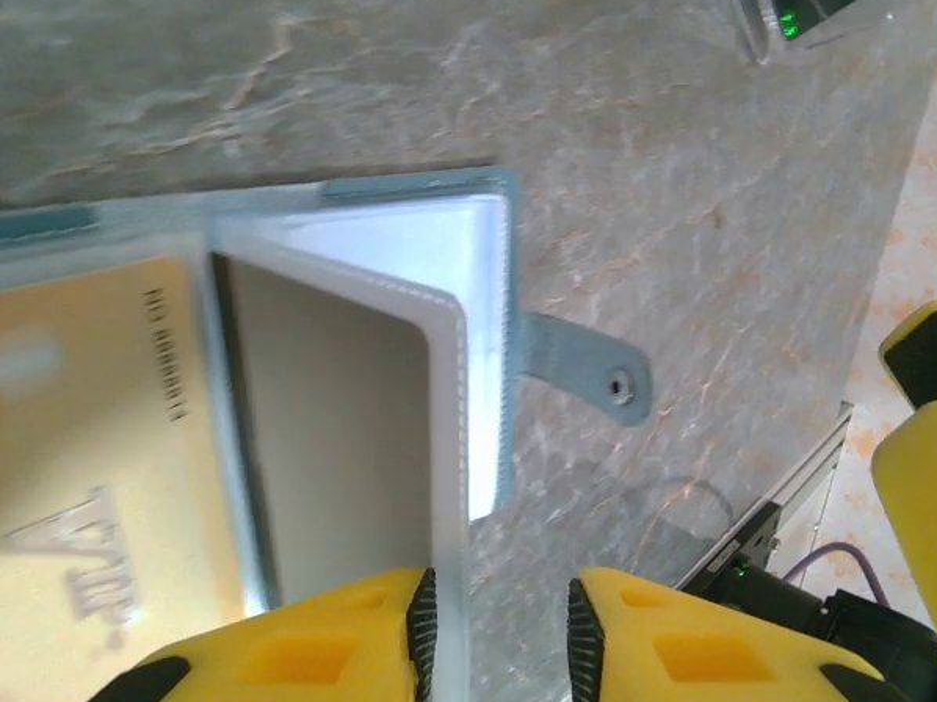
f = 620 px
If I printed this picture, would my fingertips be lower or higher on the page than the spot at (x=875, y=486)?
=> Lower.
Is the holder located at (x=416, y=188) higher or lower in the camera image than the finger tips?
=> Higher.
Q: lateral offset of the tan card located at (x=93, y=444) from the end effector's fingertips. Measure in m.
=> 0.07 m to the left.
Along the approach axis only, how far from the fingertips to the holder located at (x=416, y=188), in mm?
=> About 79 mm.
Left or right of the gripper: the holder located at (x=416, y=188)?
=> Left.
